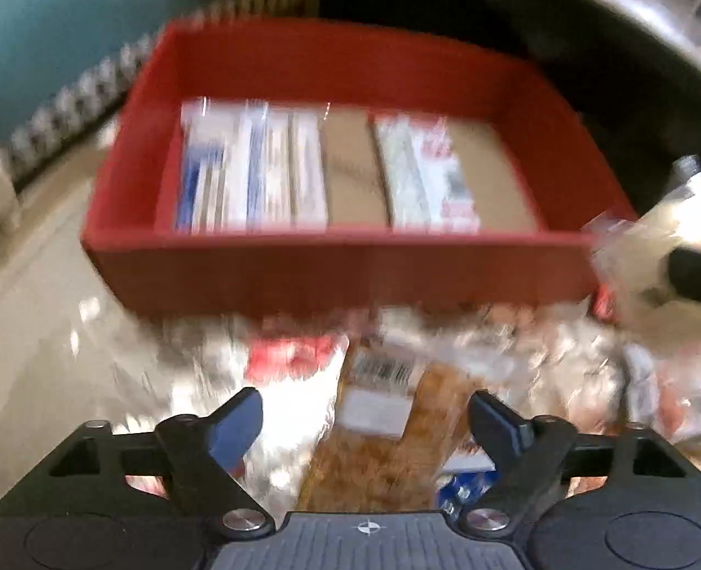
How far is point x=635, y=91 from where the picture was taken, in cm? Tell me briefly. The camera sees point x=635, y=91 at a depth of 23.5 centimetres.
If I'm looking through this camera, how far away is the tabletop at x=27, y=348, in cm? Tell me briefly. From where the picture was taken, the tabletop at x=27, y=348 is about 17.9 centimetres away.
